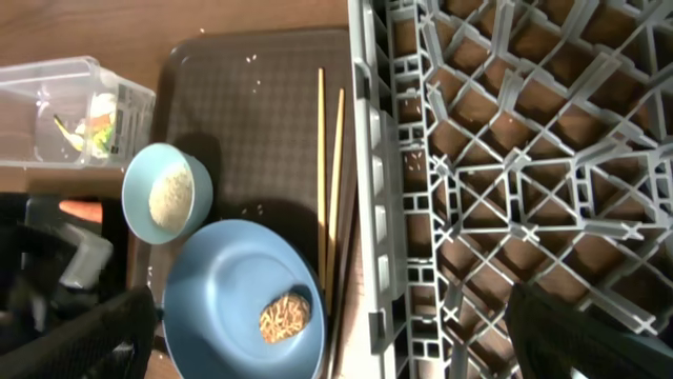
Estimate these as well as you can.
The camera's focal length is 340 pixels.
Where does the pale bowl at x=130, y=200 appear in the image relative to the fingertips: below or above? above
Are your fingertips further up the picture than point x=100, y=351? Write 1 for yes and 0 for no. 1
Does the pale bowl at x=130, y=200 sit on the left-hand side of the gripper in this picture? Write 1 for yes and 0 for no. 1
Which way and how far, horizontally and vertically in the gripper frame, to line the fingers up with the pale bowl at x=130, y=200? left 10.2 inches and down 4.8 inches
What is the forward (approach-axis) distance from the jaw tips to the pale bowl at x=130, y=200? approximately 12.3 inches
